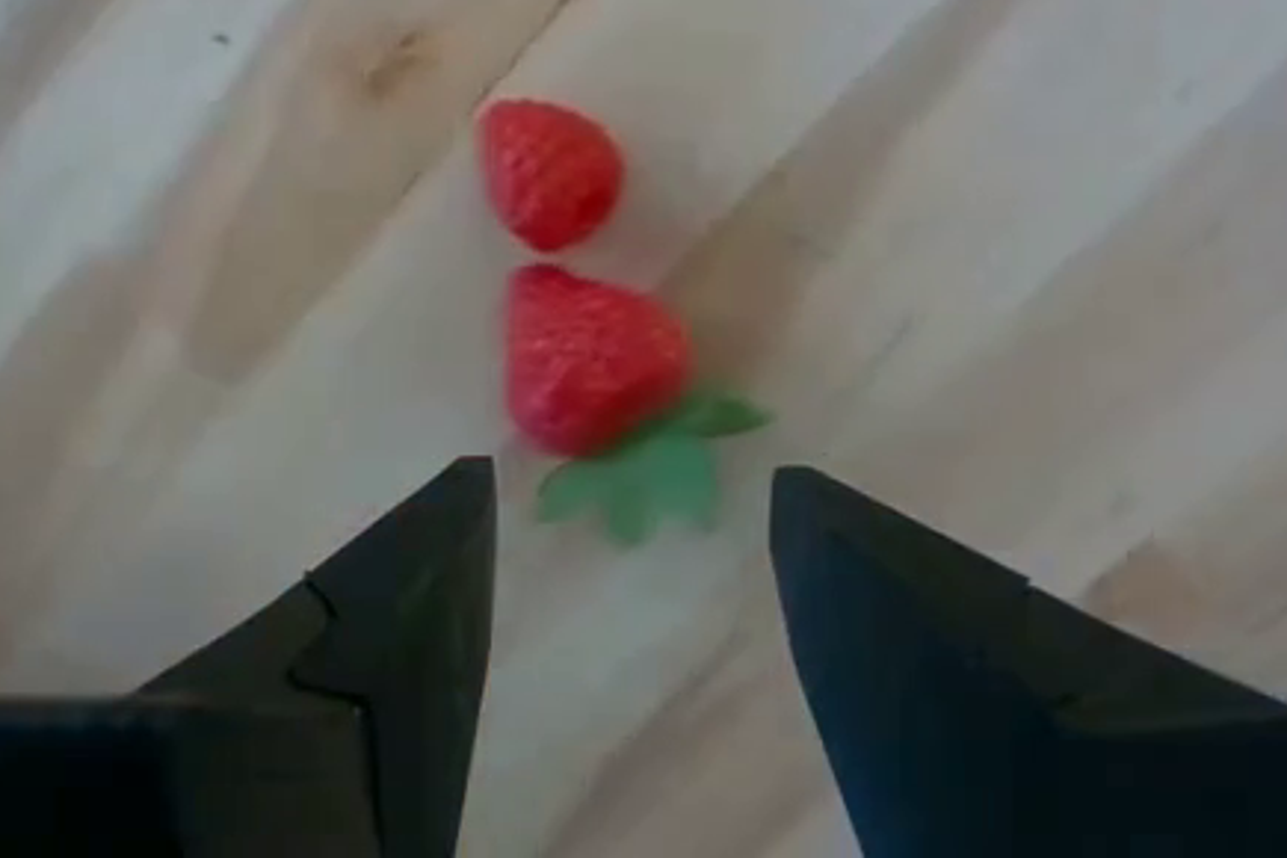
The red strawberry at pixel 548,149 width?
~2.3 centimeters
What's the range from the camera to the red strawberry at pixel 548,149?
~15.7 centimeters
